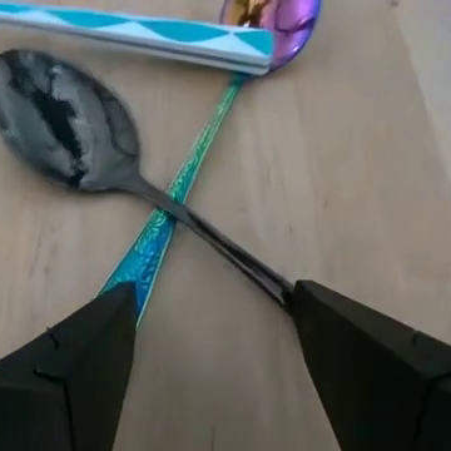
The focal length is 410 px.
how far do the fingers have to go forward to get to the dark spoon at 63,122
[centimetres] Close to 3.6 centimetres.
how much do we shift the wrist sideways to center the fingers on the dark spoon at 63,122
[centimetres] About 4.6 centimetres to the left.
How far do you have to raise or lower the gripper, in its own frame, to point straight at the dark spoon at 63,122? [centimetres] 4.2 centimetres up relative to the gripper axis.
